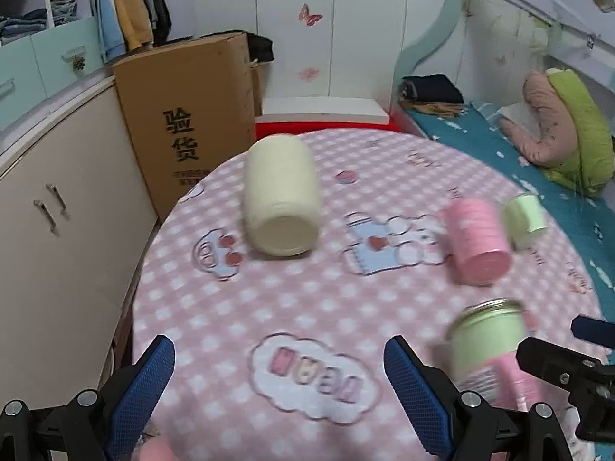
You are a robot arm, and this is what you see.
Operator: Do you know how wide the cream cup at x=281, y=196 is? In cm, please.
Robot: 7.0 centimetres
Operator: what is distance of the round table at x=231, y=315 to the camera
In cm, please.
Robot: 23.2 centimetres
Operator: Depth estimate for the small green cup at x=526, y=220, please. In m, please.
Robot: 0.231 metres
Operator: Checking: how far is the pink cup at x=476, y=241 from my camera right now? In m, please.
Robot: 0.213 metres
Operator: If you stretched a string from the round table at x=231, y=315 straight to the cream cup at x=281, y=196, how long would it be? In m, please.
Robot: 0.103 metres
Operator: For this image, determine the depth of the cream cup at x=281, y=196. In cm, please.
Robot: 22.8 centimetres
